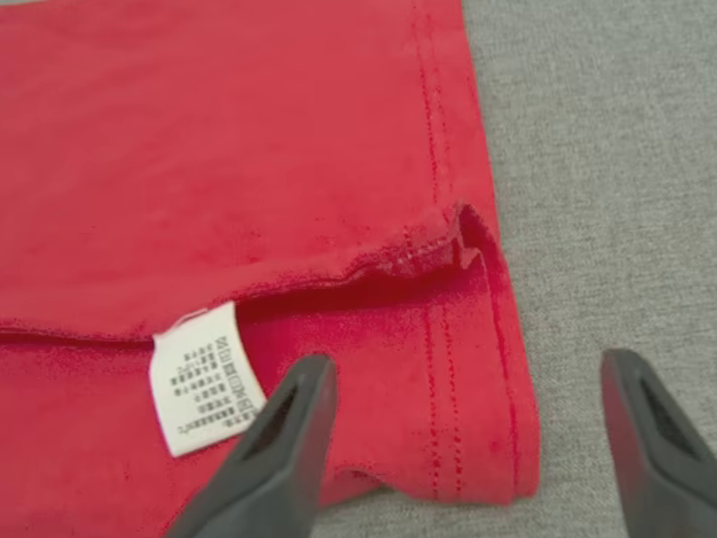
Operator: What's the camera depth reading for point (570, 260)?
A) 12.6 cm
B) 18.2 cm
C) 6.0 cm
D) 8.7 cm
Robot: B) 18.2 cm
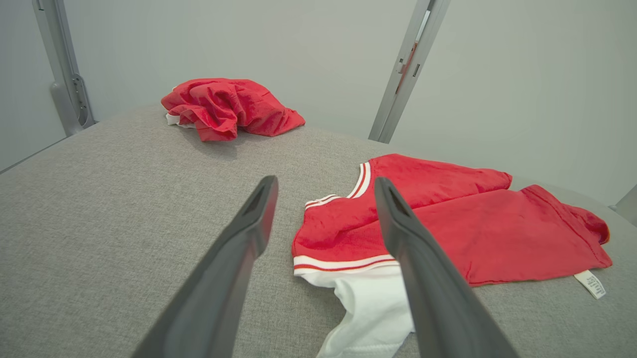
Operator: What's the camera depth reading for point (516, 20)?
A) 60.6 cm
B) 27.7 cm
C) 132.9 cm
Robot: A) 60.6 cm
